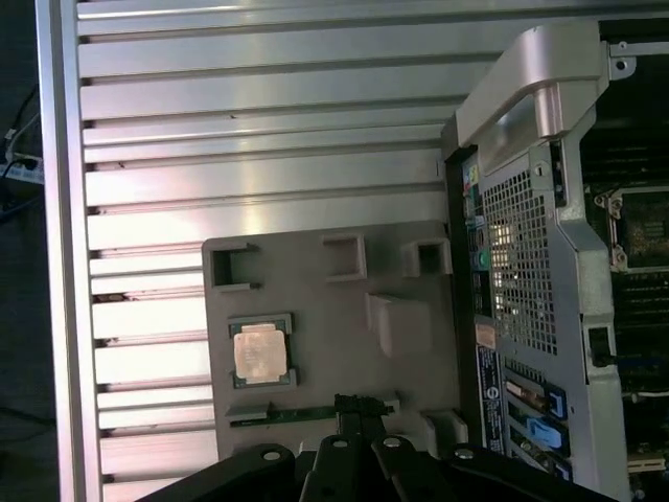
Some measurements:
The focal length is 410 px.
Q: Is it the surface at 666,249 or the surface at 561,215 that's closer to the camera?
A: surface at 561,215
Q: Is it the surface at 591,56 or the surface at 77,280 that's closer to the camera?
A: surface at 591,56
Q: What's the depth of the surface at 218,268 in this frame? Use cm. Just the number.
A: 33.8
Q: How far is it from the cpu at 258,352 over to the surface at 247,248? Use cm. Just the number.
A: 8.9
